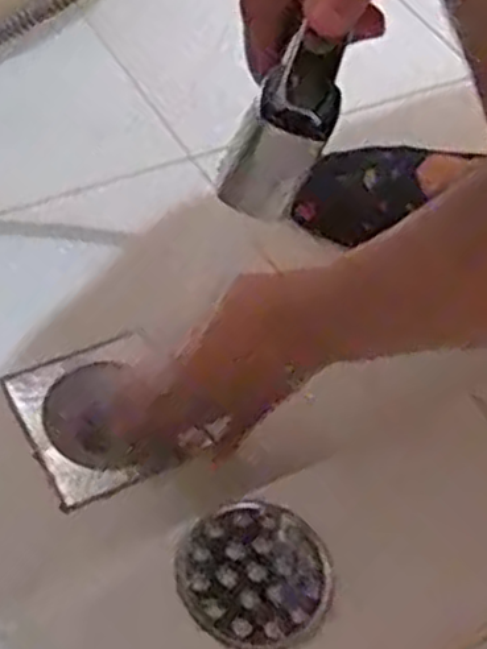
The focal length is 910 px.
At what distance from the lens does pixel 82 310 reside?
0.609 m

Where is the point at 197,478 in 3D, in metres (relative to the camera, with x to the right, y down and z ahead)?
(-0.027, 0.090, 0.529)

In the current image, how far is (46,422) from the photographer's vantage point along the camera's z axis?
1.819 feet

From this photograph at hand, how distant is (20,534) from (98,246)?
225 millimetres

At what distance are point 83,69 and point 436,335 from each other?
1.284ft

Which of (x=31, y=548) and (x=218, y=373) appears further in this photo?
(x=218, y=373)

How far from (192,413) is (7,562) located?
143 mm

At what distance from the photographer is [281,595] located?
0.420 meters

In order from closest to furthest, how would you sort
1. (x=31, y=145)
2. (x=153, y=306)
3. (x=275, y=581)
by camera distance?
(x=275, y=581) < (x=153, y=306) < (x=31, y=145)

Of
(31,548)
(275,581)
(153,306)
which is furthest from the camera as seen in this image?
(153,306)

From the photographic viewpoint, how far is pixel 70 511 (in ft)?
1.694

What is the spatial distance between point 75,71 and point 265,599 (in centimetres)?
50.7

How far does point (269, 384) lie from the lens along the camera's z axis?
56.5 cm

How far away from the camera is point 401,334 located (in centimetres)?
57.0

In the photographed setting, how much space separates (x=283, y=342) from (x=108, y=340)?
11.5cm

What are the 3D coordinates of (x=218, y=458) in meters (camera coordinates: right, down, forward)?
(-0.015, 0.079, 0.536)

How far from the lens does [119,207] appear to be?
26.11 inches

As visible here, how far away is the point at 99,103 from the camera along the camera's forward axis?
0.762 meters

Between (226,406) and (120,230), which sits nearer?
(226,406)

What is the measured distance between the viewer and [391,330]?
1.878ft

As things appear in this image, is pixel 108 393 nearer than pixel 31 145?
Yes

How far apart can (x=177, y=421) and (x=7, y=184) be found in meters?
0.300

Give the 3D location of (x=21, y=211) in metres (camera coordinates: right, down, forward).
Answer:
(-0.162, -0.083, 0.655)
